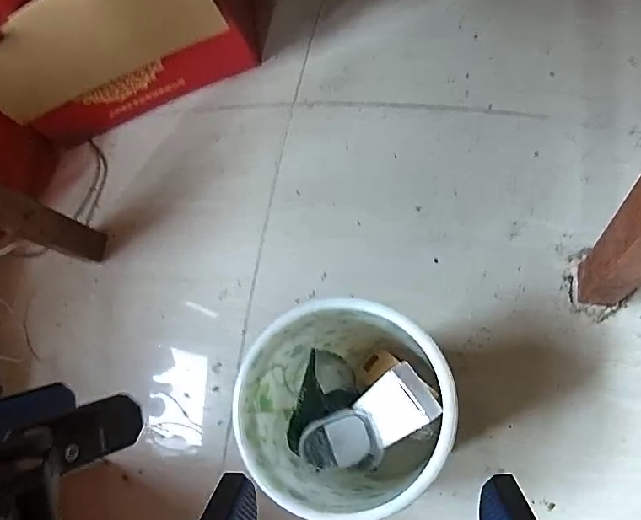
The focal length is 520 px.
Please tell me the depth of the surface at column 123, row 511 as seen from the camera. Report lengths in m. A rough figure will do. Approximately 0.60 metres.
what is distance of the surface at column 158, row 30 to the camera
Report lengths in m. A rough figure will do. Depth: 0.61 metres.
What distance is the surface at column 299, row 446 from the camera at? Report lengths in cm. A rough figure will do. The surface at column 299, row 446 sits about 45 centimetres away.
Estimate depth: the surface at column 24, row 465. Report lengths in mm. Roughly 104 millimetres from the viewpoint.
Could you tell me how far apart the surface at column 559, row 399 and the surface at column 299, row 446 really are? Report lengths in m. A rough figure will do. About 0.28 metres apart.
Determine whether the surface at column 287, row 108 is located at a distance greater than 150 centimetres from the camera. Nope
